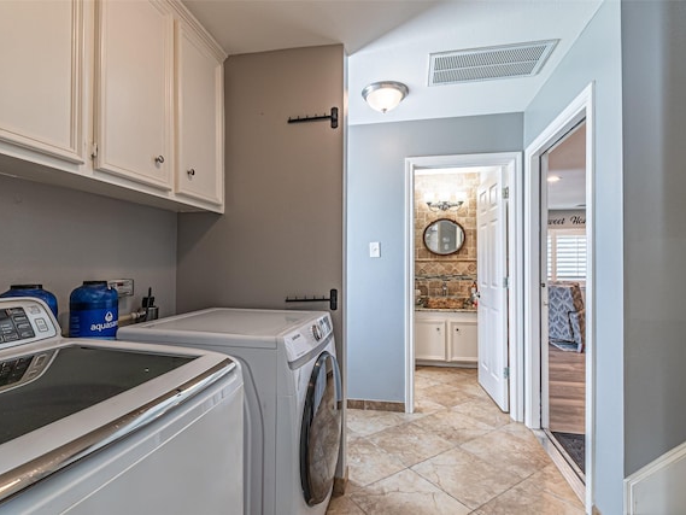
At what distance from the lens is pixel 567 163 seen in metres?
3.87

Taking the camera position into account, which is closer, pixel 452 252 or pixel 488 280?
pixel 488 280

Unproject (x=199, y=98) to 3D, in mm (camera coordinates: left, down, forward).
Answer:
(715, -792, 1694)

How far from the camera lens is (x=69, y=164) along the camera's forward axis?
106 cm

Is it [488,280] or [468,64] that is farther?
[488,280]

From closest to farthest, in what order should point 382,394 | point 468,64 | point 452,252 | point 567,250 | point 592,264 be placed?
point 592,264 → point 468,64 → point 382,394 → point 452,252 → point 567,250

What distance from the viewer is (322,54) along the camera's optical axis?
186 centimetres

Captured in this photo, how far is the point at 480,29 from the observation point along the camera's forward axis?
1.72 meters

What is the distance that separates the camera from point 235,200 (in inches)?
76.0

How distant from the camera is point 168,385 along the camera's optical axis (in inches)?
27.2

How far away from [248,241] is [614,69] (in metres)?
1.86

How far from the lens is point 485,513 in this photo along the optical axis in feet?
5.39

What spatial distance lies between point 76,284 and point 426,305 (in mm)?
3473

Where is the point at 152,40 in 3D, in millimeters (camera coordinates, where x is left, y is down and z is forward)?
(775, -882, 1382)

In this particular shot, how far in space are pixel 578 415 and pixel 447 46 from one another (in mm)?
2772

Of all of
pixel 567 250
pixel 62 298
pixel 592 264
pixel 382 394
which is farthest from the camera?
pixel 567 250

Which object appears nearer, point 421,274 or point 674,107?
point 674,107

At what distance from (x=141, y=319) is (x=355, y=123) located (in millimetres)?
2135

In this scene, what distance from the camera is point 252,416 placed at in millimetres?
1144

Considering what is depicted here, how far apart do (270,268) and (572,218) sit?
633 centimetres

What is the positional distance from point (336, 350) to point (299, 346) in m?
0.61

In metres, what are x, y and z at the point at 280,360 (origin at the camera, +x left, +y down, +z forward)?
(0.21, 0.34, 1.12)

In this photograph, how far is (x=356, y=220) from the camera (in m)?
2.85
